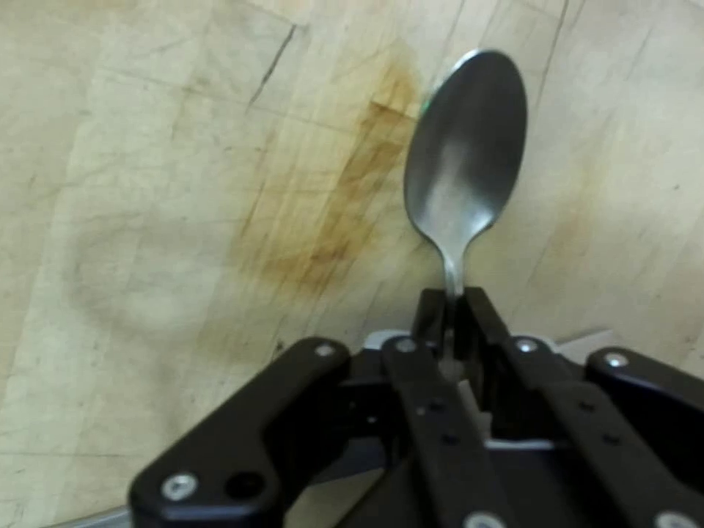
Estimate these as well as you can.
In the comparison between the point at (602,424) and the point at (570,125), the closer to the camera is the point at (602,424).
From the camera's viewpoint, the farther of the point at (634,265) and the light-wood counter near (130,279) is the point at (634,265).
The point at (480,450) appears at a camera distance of 8.5 cm.
